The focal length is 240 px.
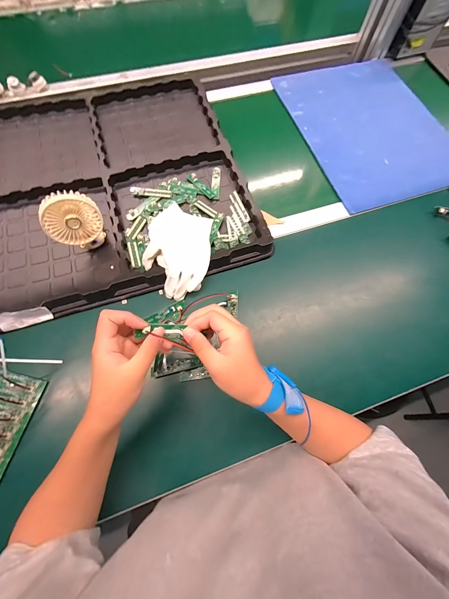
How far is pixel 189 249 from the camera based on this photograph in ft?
1.44

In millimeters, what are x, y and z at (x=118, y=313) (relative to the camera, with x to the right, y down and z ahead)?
(-107, 14, 243)

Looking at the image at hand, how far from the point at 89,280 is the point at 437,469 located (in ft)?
4.92

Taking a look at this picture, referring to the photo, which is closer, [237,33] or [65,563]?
[65,563]

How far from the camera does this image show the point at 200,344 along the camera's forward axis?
25.8cm

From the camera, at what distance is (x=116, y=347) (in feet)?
0.81

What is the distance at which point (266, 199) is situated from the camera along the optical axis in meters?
1.24

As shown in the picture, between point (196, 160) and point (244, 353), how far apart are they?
1.567 ft

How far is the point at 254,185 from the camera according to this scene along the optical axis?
118.9 centimetres

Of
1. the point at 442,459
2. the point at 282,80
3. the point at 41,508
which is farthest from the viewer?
the point at 442,459

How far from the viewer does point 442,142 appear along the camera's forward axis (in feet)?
1.97

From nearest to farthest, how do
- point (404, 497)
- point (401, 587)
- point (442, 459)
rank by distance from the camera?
point (401, 587), point (404, 497), point (442, 459)

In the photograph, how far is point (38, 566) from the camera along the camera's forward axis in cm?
23.1

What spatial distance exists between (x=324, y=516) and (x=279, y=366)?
0.21m

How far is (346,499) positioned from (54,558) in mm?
293

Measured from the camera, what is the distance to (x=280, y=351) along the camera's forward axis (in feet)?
1.39

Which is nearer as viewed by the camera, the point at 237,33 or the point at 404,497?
the point at 404,497

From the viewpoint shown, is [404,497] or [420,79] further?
[420,79]

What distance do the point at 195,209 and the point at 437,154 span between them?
605 millimetres

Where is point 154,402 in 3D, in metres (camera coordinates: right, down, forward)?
(-0.118, 0.175, 0.410)

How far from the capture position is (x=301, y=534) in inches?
8.47

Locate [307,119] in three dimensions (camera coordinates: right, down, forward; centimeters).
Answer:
(21.2, -46.1, 61.8)

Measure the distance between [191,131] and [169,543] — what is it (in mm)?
754
